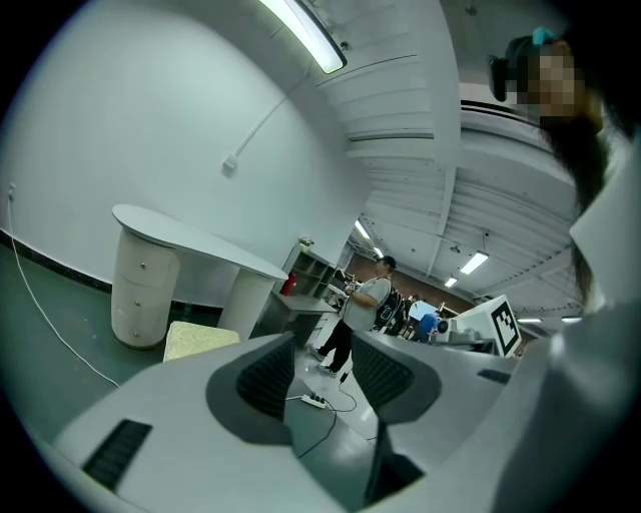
Q: Report the depth value at the point at (306,341). Measure in feet. Format: JSON
A: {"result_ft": 6.7}
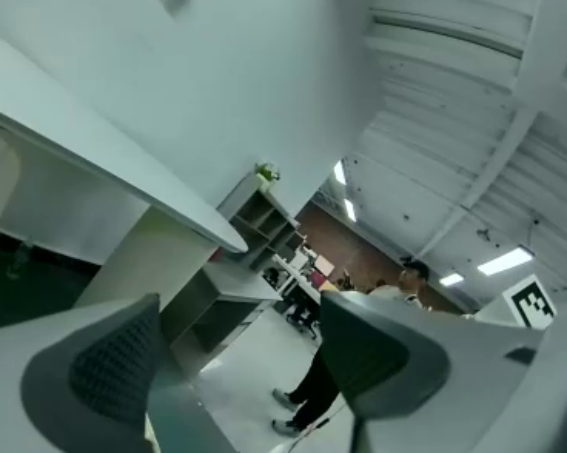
Q: Report the depth value at the point at (305,344). Measure in feet. Format: JSON
A: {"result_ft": 14.0}
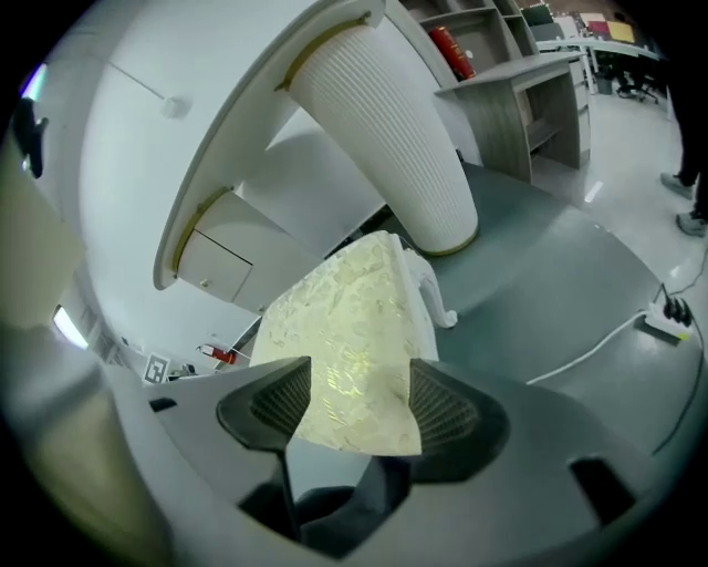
Q: Report the depth value at the point at (328,238). Measure in feet. Format: JSON
A: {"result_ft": 3.4}
